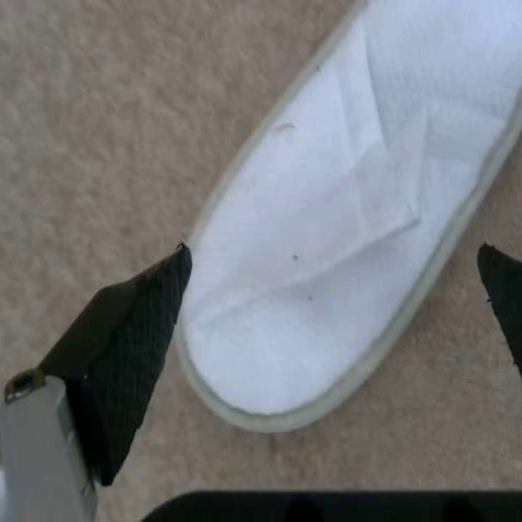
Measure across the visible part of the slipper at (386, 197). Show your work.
Real size ≈ 10.5 cm
Opposite edges: (260, 124), (459, 239)
Size in pixels = √((459 − 260)² + (239 − 124)²) = 230 px
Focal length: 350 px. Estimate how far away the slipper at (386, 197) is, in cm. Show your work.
Depth = focal length × real size / size in pixels = 350 × 10.5 / 230 = 16.0 cm
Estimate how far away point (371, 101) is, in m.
0.156
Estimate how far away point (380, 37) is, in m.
0.155
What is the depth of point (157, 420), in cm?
20.4
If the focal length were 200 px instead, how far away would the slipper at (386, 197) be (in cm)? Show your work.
Depth = focal length × real size / size in pixels = 200 × 10.5 / 230 = 9.1 cm
